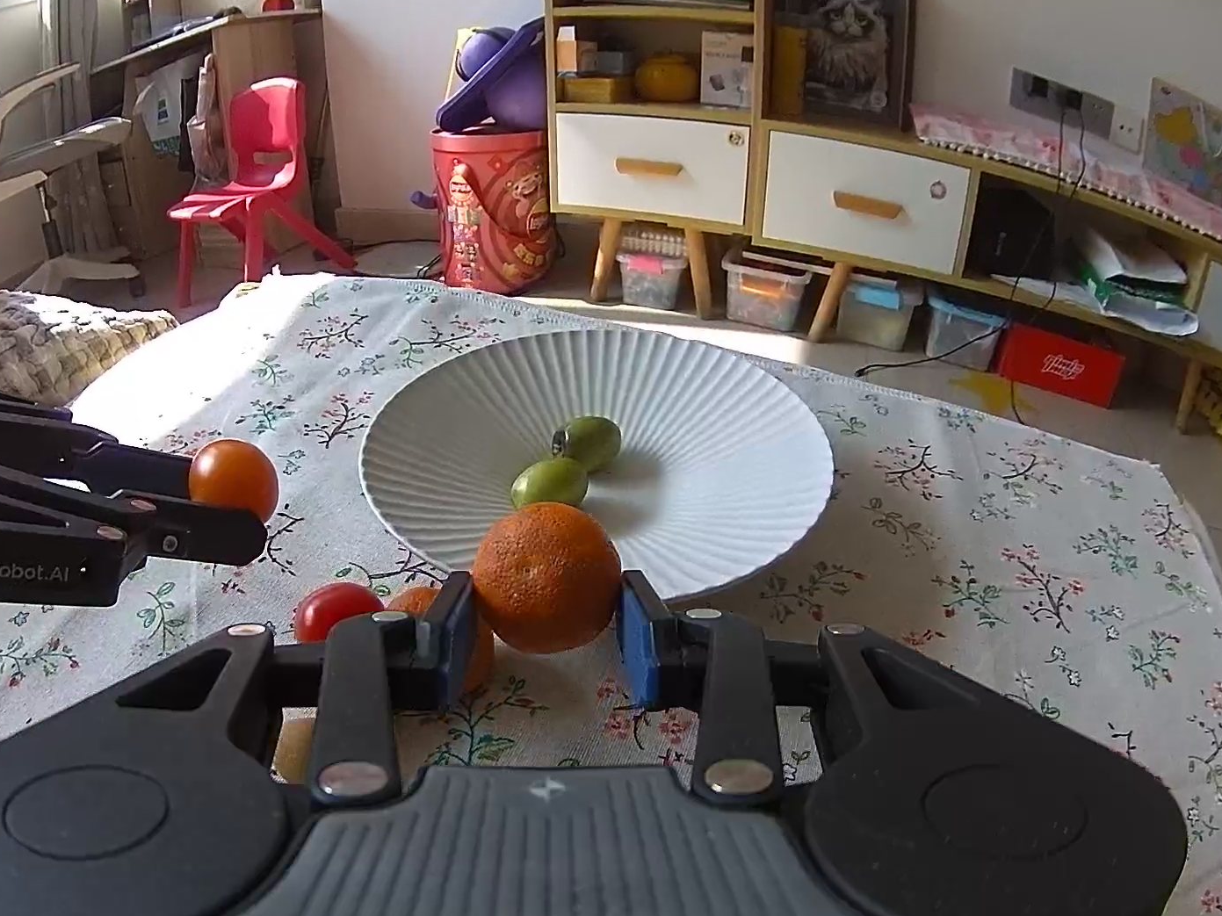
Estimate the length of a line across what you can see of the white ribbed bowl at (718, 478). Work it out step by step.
True size ≈ 20.7 cm
Edges: (369, 426), (830, 488)
Size in the image = √((830 − 369)² + (488 − 426)²) = 465 px
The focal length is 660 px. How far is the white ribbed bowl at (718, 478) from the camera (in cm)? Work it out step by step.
Distance from the camera = focal length × true size / size in the image = 660 × 20.7 / 465 = 29.4 cm
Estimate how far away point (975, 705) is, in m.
0.061
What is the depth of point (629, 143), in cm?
108.1
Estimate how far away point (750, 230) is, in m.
1.085
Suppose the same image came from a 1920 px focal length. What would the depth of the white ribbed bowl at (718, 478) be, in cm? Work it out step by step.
Distance from the camera = focal length × true size / size in the image = 1920 × 20.7 / 465 = 85.5 cm
